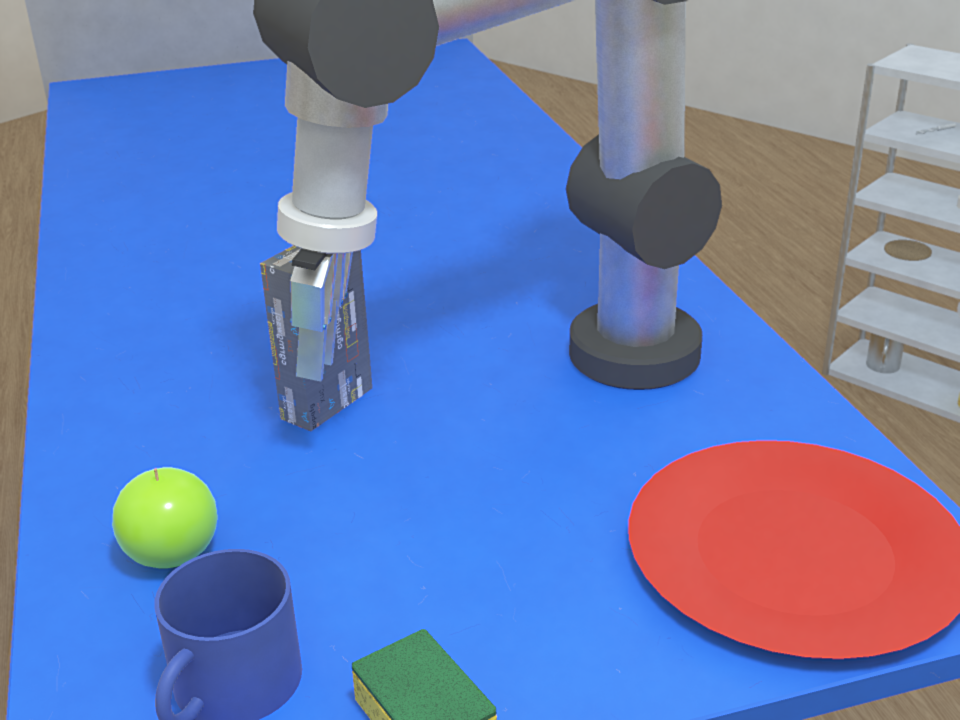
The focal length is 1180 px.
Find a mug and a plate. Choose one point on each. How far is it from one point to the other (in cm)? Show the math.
Mug: at (234, 662), depth ≈ 77.5 cm
Plate: at (799, 549), depth ≈ 94.0 cm
Gap in the image plane ≈ 42.0 cm
Depth gap = 94.0 - 77.5 = 16.5 cm
Distance = sqrt(gap in the image plane^2 + depth gap^2) = sqrt(42.0^2 + 16.5^2) = 45.1 cm
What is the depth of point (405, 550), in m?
0.96
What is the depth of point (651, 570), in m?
0.91
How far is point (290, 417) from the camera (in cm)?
111.5
